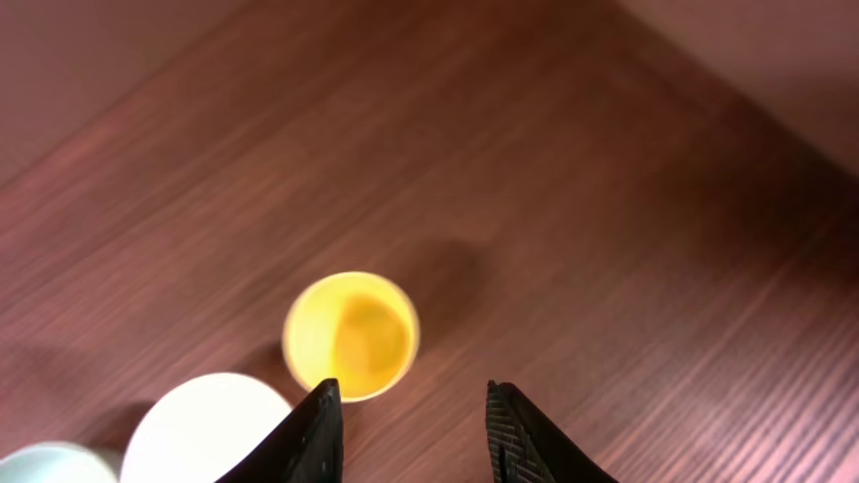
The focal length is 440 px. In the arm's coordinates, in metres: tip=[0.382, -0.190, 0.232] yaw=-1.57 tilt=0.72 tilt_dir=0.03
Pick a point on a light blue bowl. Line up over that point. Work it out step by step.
Light blue bowl: at (48, 462)
Going straight down, the gripper lands at: (434, 379)
Error right in the image ≈ -0.262 m
Error up in the image ≈ -0.055 m
Image right, in the arm's axes = (cos(yaw), sin(yaw)) = (cos(-1.57), sin(-1.57)) = (0.001, -1.000)
Image up, in the arm's axes = (-sin(yaw), cos(yaw)) = (1.000, 0.001)
Move = error right × image right + error up × image up = -0.262 × (0.001, -1.000) + (-0.055) × (1.000, 0.001) = (-0.055, 0.262) m
Goal = tip + move = (0.382, -0.190) + (-0.055, 0.262) = (0.327, 0.072) m
Distance to move = √((-0.055)² + 0.262²) = 0.268 m
Lined up before the move (within 0.02 m)? 0.268 ≥ 0.02, so no
